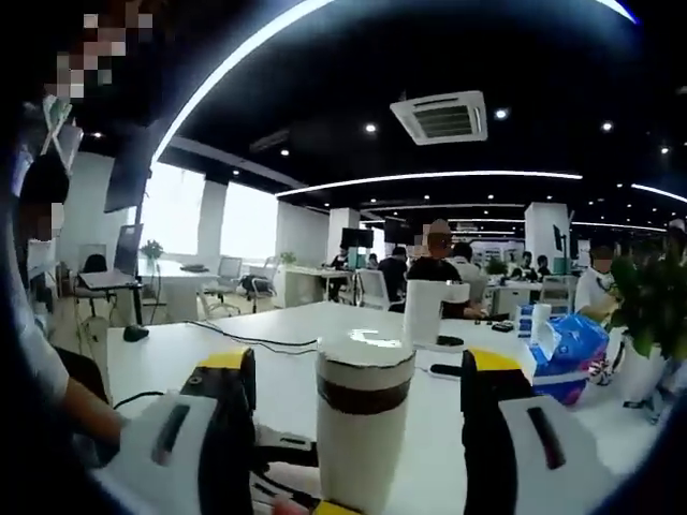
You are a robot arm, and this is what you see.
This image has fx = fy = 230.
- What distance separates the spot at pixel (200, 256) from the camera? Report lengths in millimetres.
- 4075 millimetres or so.
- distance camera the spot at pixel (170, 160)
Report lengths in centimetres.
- Estimated at 322.4 centimetres.
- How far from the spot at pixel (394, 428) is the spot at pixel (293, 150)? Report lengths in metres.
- About 4.386 metres, straight-line.
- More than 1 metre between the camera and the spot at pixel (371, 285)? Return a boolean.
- True
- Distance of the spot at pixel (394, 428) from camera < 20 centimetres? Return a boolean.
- True
